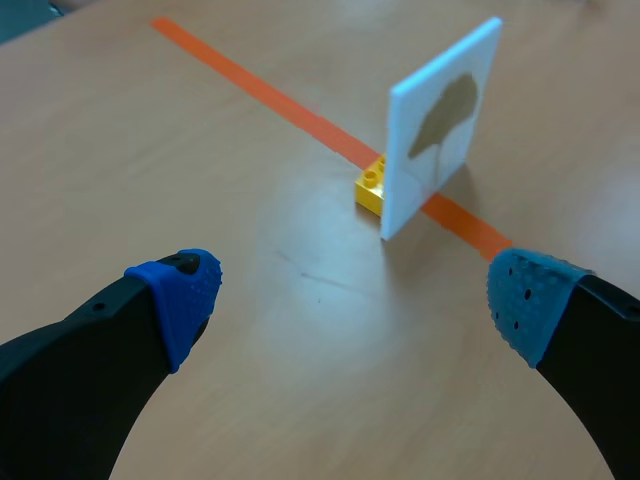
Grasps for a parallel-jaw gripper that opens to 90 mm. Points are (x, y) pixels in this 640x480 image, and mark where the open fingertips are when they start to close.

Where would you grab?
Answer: [[379, 103], [521, 93]]

